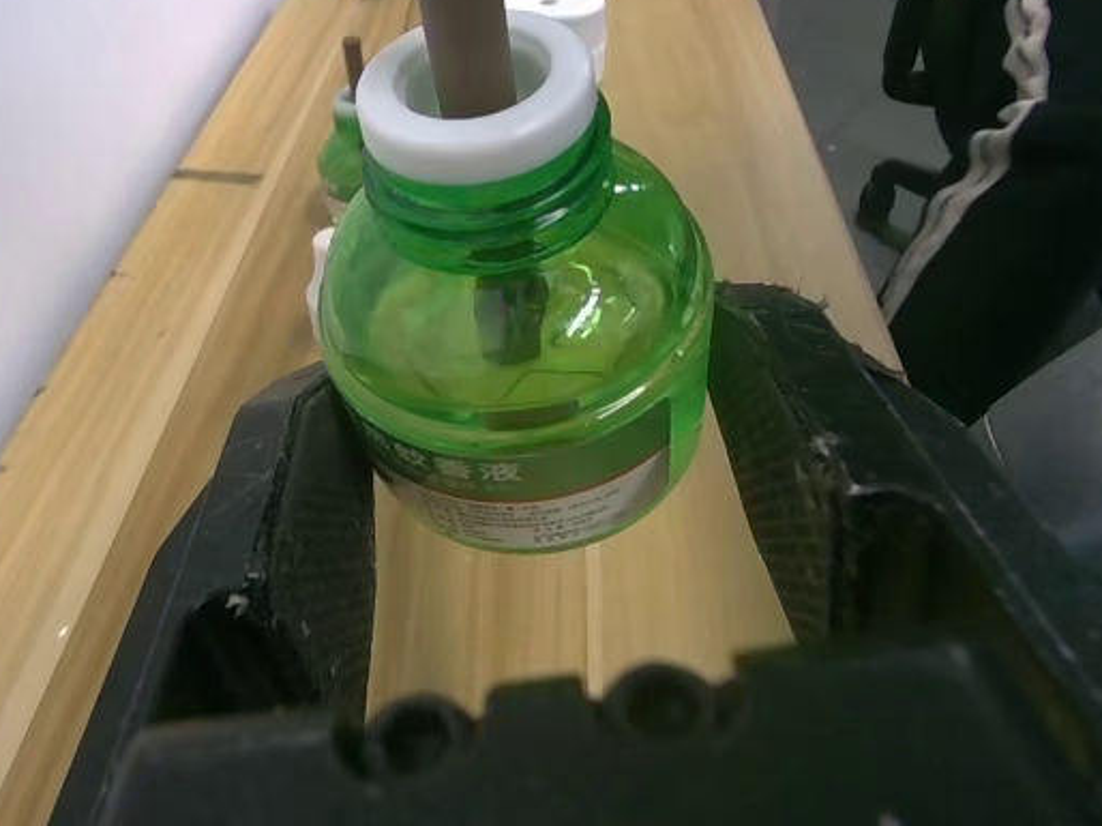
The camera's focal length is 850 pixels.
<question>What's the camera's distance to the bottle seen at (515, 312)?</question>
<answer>I'd estimate 0.080 meters.</answer>
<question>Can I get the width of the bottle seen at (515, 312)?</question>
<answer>My estimate is 0.040 meters.</answer>
